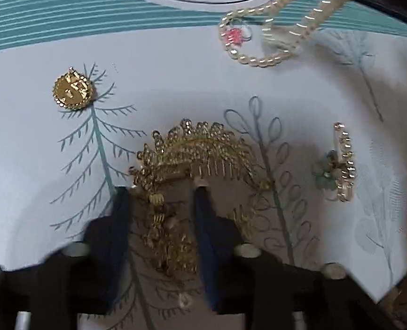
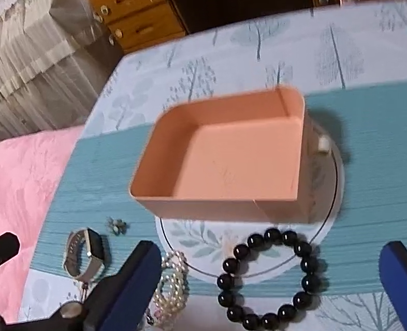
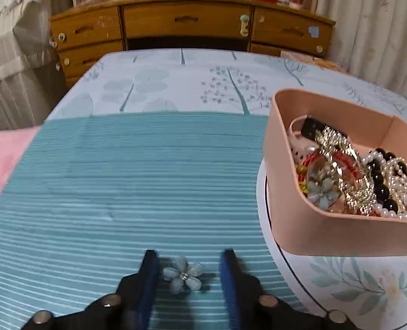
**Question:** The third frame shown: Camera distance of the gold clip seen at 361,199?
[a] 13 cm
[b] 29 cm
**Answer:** [a] 13 cm

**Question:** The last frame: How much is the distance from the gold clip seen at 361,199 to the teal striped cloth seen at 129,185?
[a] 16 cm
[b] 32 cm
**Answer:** [a] 16 cm

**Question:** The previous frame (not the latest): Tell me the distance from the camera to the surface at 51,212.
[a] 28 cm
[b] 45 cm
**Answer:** [b] 45 cm

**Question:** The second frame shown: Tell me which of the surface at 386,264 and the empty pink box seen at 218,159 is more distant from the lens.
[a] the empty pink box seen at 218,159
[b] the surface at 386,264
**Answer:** [a] the empty pink box seen at 218,159

